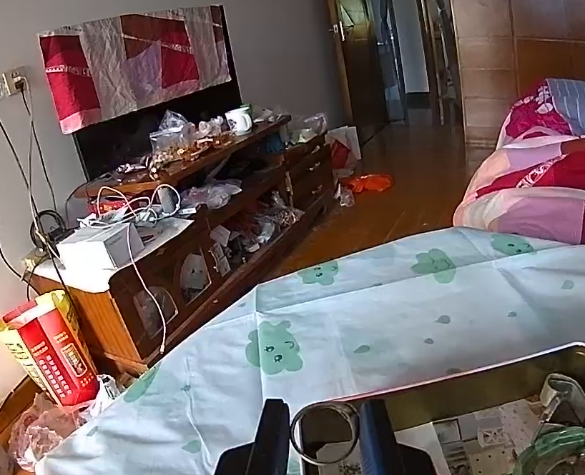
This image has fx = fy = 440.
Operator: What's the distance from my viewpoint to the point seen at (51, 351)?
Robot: approx. 114 cm
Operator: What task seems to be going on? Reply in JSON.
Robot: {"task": "holding a metal ring above an open box of items"}
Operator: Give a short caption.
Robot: A gripper holds a metal ring in a cluttered, sunlit room.
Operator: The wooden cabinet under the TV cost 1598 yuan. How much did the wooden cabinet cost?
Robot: 1598 yuan
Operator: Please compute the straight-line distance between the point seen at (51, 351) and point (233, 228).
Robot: approx. 79 cm
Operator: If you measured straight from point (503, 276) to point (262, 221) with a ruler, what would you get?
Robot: approx. 146 cm
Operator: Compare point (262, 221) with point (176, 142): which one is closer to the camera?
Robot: point (176, 142)
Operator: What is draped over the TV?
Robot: a red and pale patterned cloth
